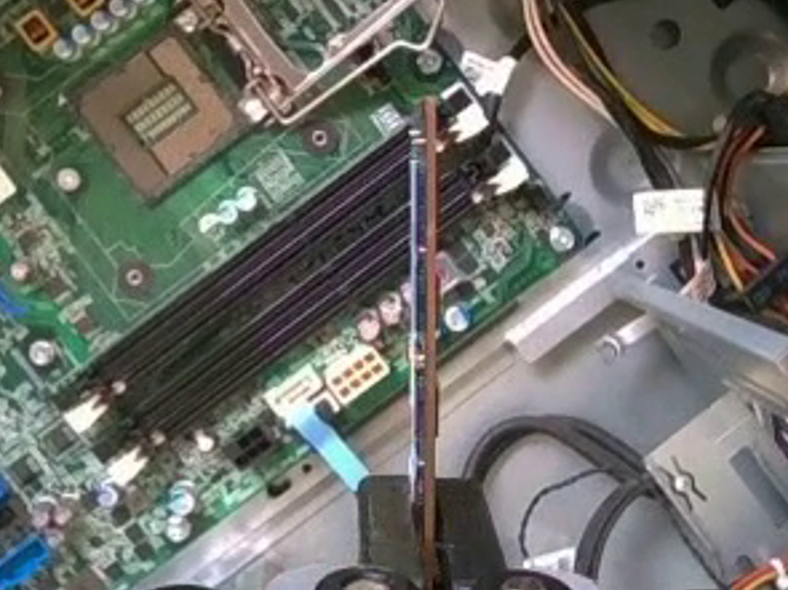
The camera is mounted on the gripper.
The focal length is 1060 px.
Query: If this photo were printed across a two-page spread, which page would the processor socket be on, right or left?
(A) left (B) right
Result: A
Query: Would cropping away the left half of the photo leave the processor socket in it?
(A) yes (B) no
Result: B
